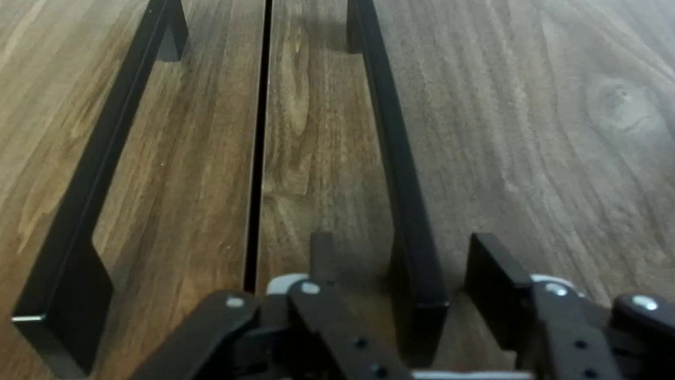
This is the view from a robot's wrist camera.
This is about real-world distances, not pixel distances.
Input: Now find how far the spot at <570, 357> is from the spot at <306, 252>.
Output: 0.111 meters
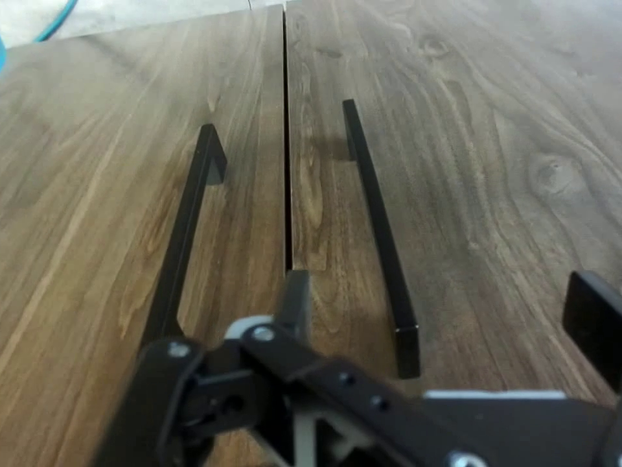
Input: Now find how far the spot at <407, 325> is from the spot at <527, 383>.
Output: 0.059 meters
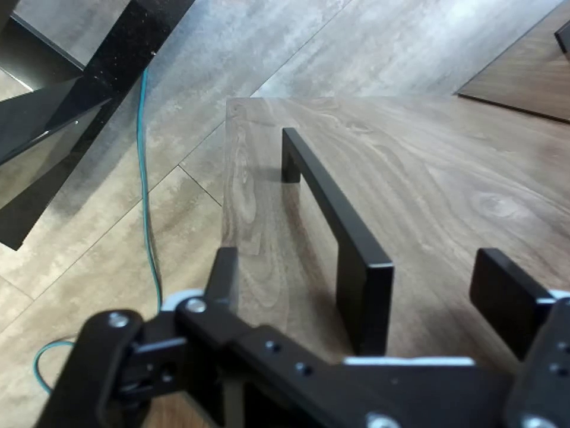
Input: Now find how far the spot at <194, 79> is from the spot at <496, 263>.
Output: 0.762 meters
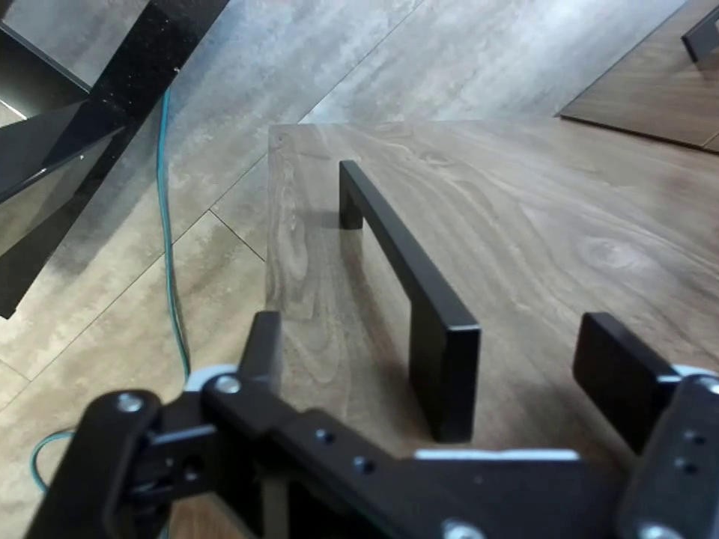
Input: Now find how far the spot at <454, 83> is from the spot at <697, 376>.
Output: 0.807 meters
